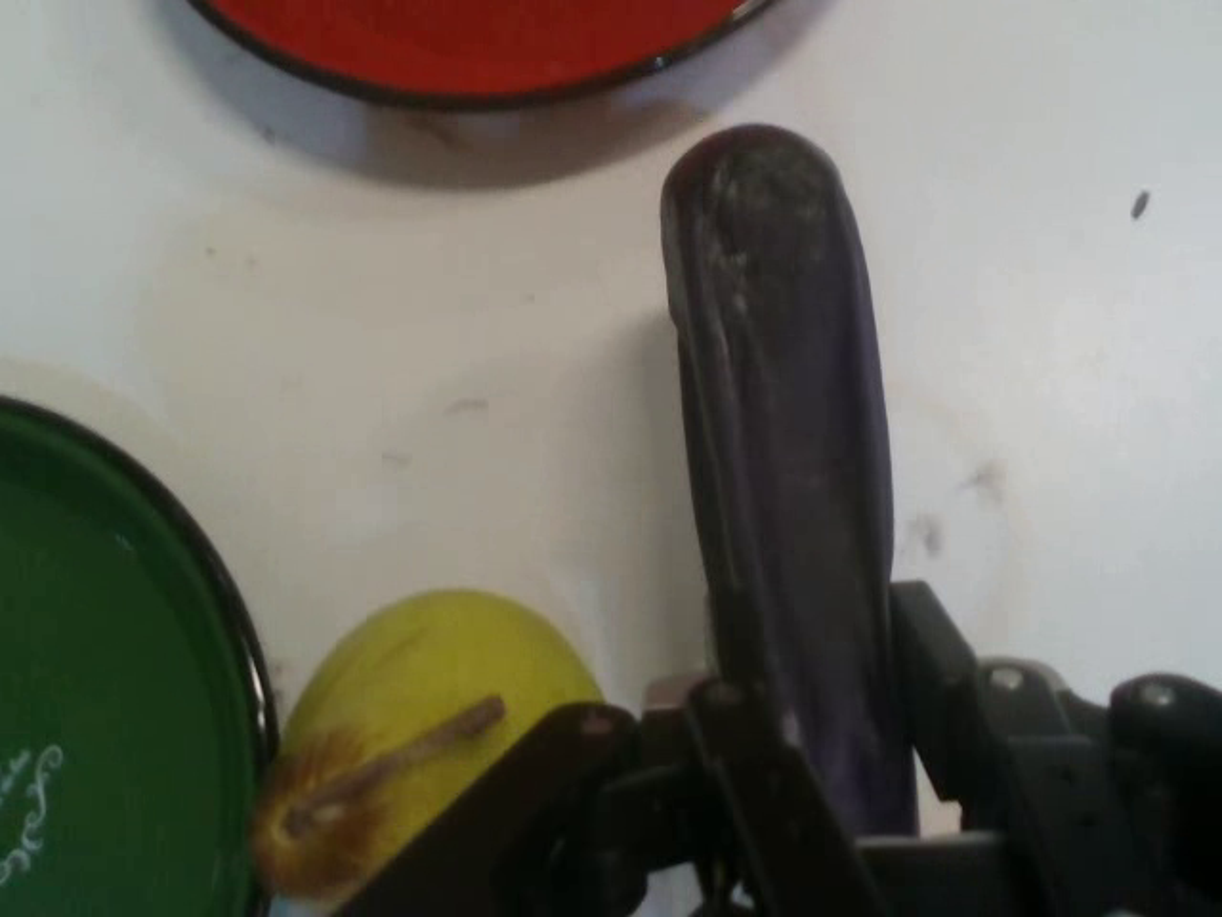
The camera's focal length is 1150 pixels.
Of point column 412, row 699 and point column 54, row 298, point column 412, row 699 is higher.
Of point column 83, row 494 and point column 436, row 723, point column 436, row 723 is higher.
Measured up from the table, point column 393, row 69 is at 2.3 centimeters.
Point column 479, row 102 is 2.8 centimeters above the table.
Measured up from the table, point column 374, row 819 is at 8.7 centimeters.
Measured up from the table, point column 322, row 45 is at 2.3 centimeters.
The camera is 30.4 centimeters above the table.
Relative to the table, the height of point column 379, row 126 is 0.0 centimeters.
